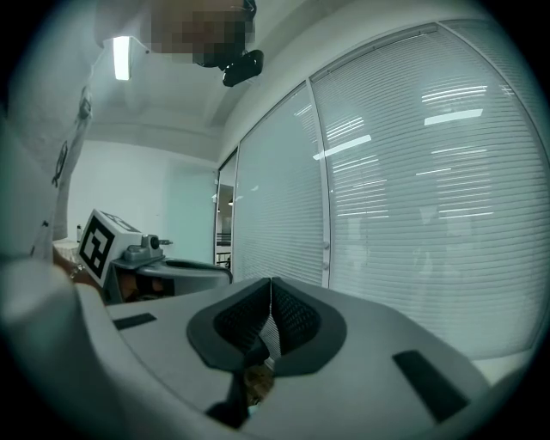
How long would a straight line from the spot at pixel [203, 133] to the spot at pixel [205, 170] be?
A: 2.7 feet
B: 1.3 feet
A
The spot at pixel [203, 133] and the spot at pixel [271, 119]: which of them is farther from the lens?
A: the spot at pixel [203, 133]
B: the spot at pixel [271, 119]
A
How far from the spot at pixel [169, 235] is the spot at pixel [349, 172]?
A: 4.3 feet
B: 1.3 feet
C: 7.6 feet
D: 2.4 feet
C
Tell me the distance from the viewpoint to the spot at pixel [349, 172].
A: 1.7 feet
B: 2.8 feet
A
